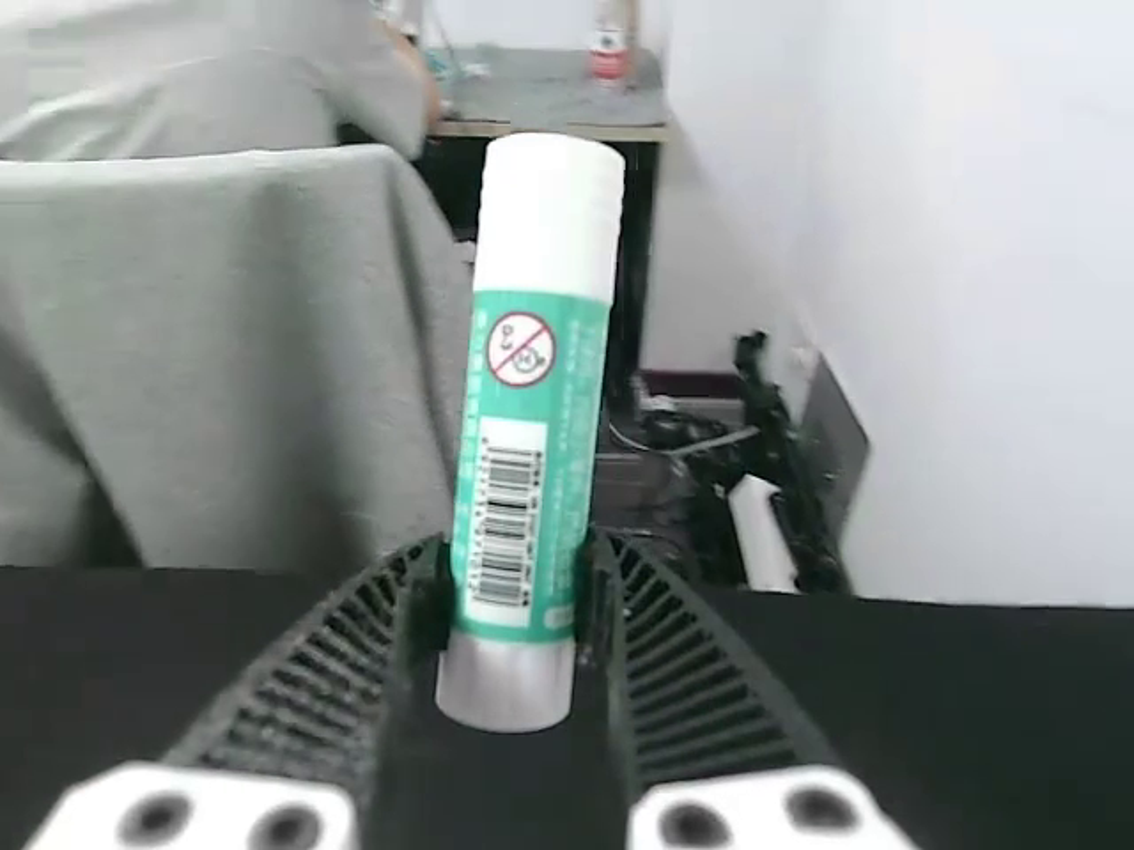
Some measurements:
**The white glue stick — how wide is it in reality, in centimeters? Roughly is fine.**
2cm.

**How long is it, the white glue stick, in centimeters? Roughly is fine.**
10cm.

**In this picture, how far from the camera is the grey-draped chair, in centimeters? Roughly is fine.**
57cm.

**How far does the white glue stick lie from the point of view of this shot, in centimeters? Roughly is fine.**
13cm.

